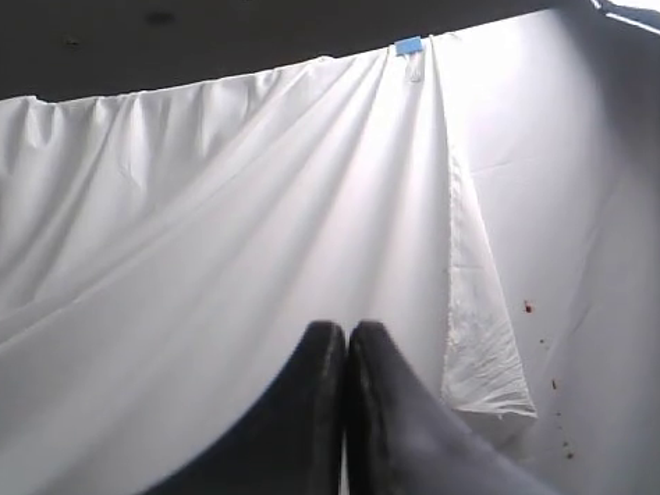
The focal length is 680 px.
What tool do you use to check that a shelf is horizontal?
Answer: a spirit level
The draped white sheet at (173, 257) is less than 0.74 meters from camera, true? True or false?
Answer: False.
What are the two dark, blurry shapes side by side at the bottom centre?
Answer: the gripper's fingers
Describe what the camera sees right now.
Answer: A large white sheet hangs in folds across most of the view, with a dark area above it and a pale surface with a few small reddish-brown spots on the right. Two dark gripper fingers point up from the bottom centre, close together. The lighting is dim and the image is a bit soft.
